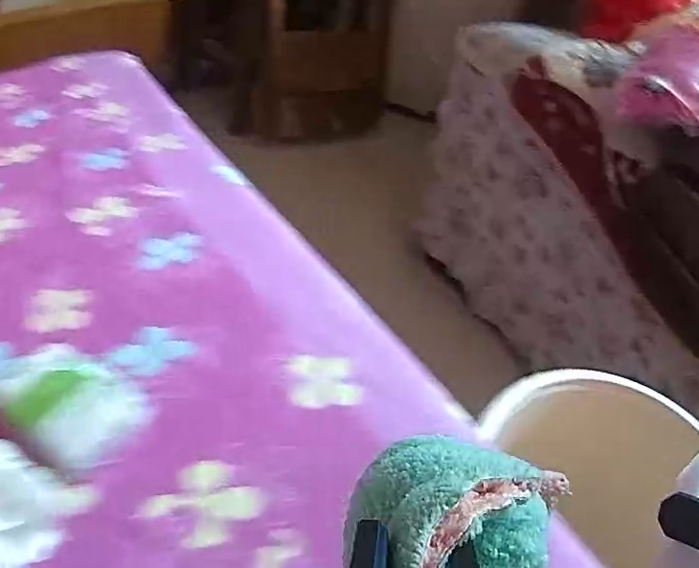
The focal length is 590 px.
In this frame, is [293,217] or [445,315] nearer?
[445,315]

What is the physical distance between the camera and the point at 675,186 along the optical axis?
615mm

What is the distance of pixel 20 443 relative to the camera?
0.250m

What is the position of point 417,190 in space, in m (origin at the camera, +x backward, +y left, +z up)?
(-1.419, -0.161, 0.230)

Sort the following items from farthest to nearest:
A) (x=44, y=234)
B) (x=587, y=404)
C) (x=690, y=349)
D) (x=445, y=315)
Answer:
1. (x=445, y=315)
2. (x=690, y=349)
3. (x=587, y=404)
4. (x=44, y=234)

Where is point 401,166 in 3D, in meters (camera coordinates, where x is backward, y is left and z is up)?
(-1.508, -0.129, 0.307)

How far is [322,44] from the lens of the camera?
1392 millimetres

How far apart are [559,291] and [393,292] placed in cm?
33.6

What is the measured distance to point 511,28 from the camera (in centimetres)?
88.6

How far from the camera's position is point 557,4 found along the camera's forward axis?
1.432 meters

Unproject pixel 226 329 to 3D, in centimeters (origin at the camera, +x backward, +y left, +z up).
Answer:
(-33.1, 7.0, -2.4)

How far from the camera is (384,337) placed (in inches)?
13.69

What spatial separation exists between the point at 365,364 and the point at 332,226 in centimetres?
92.7

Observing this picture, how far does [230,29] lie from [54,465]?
1.535m

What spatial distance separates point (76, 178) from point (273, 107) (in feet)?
3.434

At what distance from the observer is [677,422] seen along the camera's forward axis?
1.486 feet

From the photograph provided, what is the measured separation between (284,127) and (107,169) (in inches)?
41.59

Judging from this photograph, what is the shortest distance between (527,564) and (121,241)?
1.136 feet

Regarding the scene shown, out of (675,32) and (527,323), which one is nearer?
(675,32)

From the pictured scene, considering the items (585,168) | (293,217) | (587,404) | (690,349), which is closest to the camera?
(587,404)

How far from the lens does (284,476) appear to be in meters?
0.261

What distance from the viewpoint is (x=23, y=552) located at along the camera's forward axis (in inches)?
6.78

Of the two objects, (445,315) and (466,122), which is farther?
(445,315)
